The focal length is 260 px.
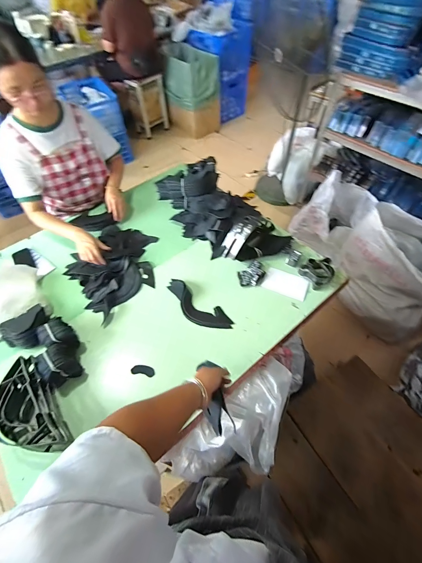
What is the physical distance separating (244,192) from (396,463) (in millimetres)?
2163

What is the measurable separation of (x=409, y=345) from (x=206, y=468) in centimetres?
131.8

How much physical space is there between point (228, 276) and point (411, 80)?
1275 millimetres

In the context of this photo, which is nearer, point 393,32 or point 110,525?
point 110,525

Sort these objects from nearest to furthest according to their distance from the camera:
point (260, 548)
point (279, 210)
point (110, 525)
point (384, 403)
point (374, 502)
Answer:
1. point (110, 525)
2. point (260, 548)
3. point (374, 502)
4. point (384, 403)
5. point (279, 210)

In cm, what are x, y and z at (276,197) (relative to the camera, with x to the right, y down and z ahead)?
(57.9, -74.6, 233.9)

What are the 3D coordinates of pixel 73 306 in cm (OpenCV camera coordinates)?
(-49.4, 9.0, 95.1)

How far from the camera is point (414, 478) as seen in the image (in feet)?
3.668

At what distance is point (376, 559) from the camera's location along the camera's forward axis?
3.382 feet

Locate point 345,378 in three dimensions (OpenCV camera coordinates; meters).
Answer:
(0.735, 0.533, 1.448)

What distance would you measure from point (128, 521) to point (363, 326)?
1.654 m

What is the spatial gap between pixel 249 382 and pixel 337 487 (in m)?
0.870

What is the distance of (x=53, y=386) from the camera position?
0.777 meters

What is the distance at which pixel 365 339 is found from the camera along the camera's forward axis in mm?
1524

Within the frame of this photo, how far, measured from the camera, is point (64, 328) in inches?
32.76

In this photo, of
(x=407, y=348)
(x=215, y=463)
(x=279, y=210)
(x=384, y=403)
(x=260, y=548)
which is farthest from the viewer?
(x=279, y=210)

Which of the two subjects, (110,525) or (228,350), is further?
(228,350)

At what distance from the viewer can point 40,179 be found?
1.044m

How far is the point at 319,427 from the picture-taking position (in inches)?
55.03

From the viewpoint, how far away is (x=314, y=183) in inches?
78.97

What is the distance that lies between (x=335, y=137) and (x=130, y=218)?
1.319 meters

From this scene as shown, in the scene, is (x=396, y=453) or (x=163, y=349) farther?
(x=396, y=453)

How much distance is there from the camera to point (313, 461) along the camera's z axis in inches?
49.11
